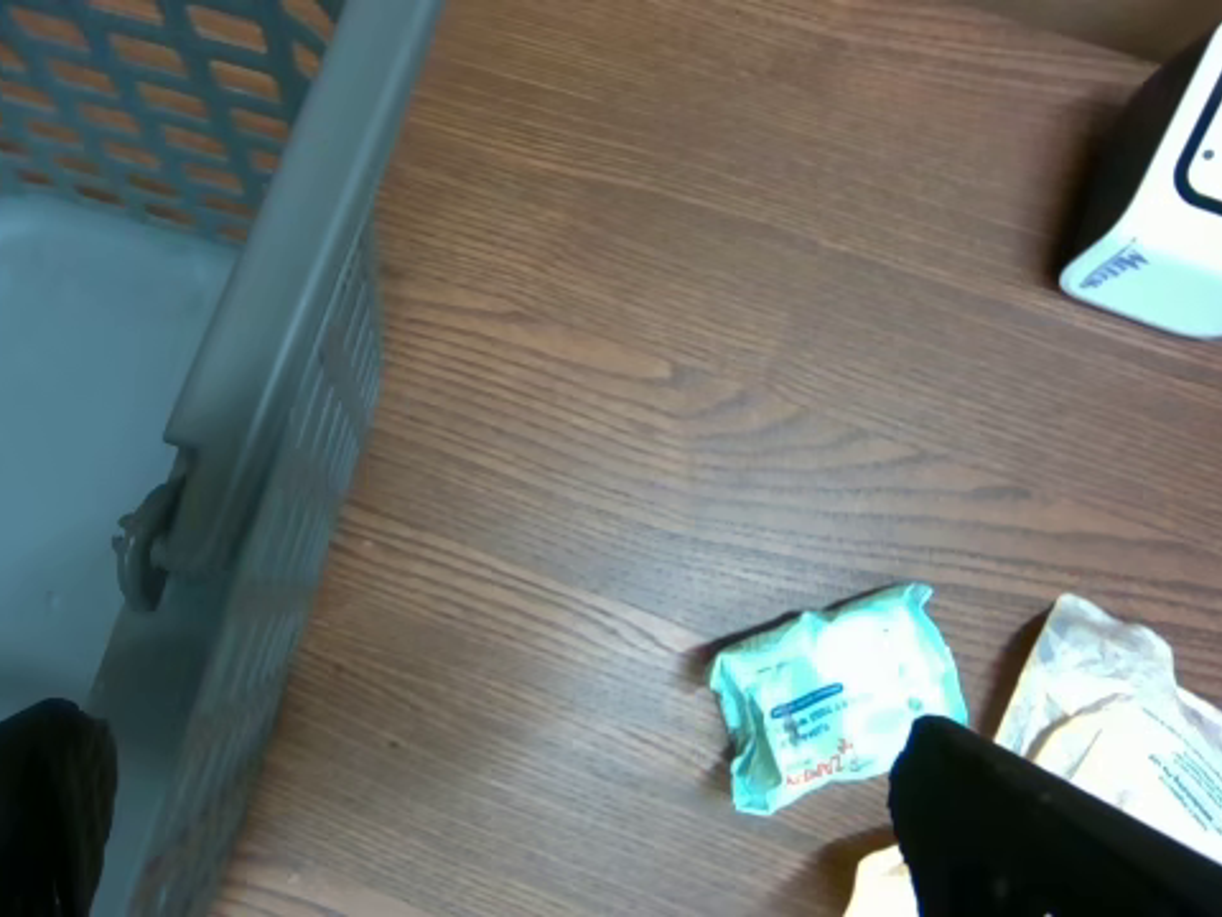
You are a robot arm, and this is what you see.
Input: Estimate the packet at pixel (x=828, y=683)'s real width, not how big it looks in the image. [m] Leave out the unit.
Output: 0.075
